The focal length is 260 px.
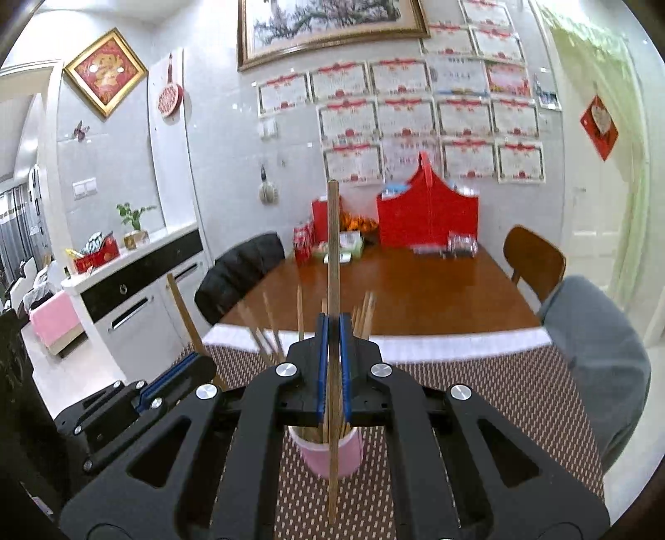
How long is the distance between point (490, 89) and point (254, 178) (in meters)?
1.261

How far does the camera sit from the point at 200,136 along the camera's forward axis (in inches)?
48.32

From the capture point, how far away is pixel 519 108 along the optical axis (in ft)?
2.685

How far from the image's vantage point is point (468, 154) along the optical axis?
0.980 meters

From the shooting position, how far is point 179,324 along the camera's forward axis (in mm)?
1216

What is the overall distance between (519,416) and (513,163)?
3.626ft

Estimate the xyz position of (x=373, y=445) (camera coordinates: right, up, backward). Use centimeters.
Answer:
(5.7, -27.2, -29.0)

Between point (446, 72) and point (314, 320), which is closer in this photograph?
point (314, 320)

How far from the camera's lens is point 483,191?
1022 mm

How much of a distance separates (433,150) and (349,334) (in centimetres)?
113.1

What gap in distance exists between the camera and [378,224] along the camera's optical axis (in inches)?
43.08

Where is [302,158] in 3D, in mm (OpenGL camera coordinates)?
(-153, 466, -1167)

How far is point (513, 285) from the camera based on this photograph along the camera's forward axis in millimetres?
617

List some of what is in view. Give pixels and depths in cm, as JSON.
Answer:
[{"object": "red bag", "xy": [428, 216], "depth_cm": 93.9}, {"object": "wooden table", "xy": [436, 291], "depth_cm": 66.6}, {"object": "white strip", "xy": [457, 341], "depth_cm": 46.2}, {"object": "pink cup", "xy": [350, 453], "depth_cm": 22.8}]

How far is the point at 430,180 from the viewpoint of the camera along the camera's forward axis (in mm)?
862

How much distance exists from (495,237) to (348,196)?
2.470 feet

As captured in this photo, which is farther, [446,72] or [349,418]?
[446,72]

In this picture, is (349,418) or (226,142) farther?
(226,142)
